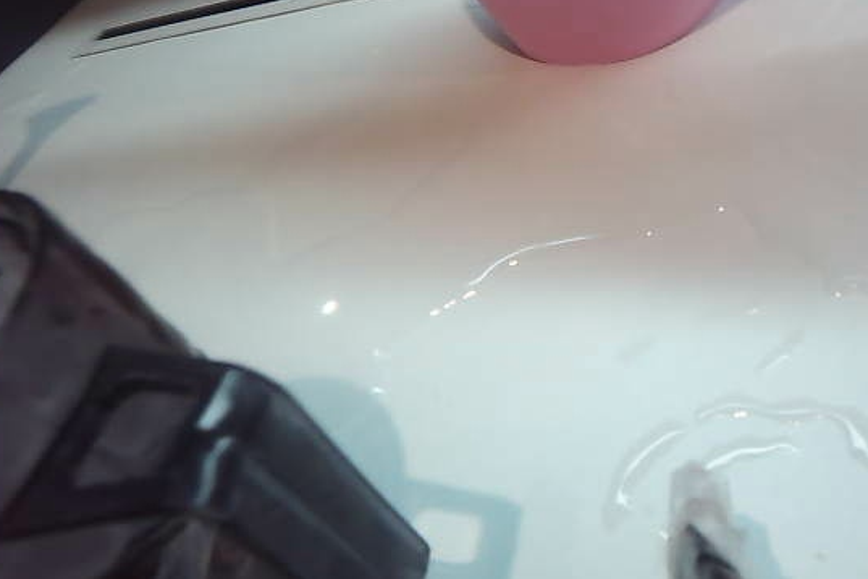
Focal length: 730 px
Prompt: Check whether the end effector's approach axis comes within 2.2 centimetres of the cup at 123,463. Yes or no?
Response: No

